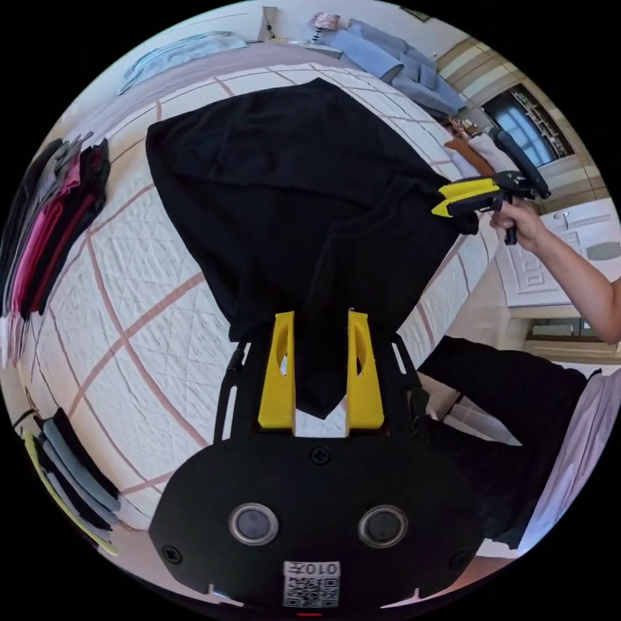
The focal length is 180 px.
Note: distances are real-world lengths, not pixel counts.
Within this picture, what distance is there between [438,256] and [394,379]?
0.215 metres

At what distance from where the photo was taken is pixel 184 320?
0.441 feet

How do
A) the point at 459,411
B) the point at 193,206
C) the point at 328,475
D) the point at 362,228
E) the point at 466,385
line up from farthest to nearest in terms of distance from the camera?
the point at 459,411, the point at 466,385, the point at 362,228, the point at 193,206, the point at 328,475

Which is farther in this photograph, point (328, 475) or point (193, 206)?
point (193, 206)

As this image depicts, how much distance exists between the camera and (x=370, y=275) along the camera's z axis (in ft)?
0.582

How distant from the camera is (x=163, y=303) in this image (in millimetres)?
130

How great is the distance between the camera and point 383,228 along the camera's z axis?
178mm

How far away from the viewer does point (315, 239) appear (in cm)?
15.8

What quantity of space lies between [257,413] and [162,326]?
0.135m

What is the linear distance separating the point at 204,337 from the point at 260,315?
54mm

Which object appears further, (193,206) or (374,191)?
(374,191)

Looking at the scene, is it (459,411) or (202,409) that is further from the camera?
(459,411)

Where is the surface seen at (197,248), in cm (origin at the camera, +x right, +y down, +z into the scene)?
(-10.2, -6.0, 13.3)

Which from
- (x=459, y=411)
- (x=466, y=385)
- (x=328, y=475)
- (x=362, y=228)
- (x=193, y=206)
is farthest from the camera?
(x=459, y=411)

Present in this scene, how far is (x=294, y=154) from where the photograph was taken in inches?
5.88

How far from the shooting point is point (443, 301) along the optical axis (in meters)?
0.213

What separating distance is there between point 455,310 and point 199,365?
1.088 ft

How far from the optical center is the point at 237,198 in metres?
0.139

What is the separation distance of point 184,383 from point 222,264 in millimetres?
111

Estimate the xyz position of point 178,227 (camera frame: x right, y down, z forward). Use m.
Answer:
(-0.127, -0.083, 0.129)

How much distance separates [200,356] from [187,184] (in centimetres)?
16.8

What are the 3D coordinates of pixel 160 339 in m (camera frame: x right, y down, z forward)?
(-0.138, 0.021, 0.128)

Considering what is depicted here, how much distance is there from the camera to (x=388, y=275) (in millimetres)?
181
